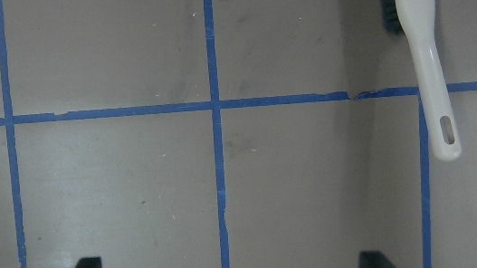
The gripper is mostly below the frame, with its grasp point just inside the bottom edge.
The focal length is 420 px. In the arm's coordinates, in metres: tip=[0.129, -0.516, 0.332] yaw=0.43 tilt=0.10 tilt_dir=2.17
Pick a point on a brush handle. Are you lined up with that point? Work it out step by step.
Brush handle: pixel (441, 122)
Going straight down, the gripper lands at: (215, 161)
Error right in the image ≈ 0.217 m
Error up in the image ≈ 0.042 m
Image right, in the arm's axes = (cos(yaw), sin(yaw)) = (cos(0.43), sin(0.43)) = (0.909, 0.417)
Image up, in the arm's axes = (-sin(yaw), cos(yaw)) = (-0.417, 0.909)
Move = error right · image right + error up · image up = 0.217 · (0.909, 0.417) + 0.042 · (-0.417, 0.909) = (0.180, 0.129) m
Goal = tip + move = (0.129, -0.516) + (0.180, 0.129) = (0.309, -0.387) m
Distance to move = √(0.180² + 0.129²) = 0.221 m
Lined up (within 0.02 m)? 0.221 ≥ 0.02, so no
